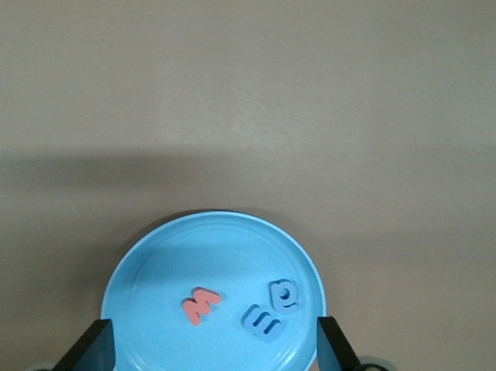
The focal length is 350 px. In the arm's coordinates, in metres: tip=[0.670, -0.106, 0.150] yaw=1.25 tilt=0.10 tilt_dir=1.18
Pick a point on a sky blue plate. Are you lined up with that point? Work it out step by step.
Sky blue plate: at (214, 302)
Going straight down, the gripper lands at: (207, 243)
Error right in the image: about 0.004 m
Error up in the image: about -0.052 m
Image right, in the arm's axes = (cos(yaw), sin(yaw)) = (cos(1.25), sin(1.25)) = (0.315, 0.949)
Image up, in the arm's axes = (-sin(yaw), cos(yaw)) = (-0.949, 0.315)
Move = error right * image right + error up * image up = 0.004 * (0.315, 0.949) + (-0.052) * (-0.949, 0.315) = (0.051, -0.013) m
New position = tip + move = (0.670, -0.106) + (0.051, -0.013) = (0.721, -0.119) m
Distance to move = sqrt(0.051^2 + (-0.013)^2) = 0.053 m
Lined up (within 0.02 m)? 0.053 >= 0.02, so no
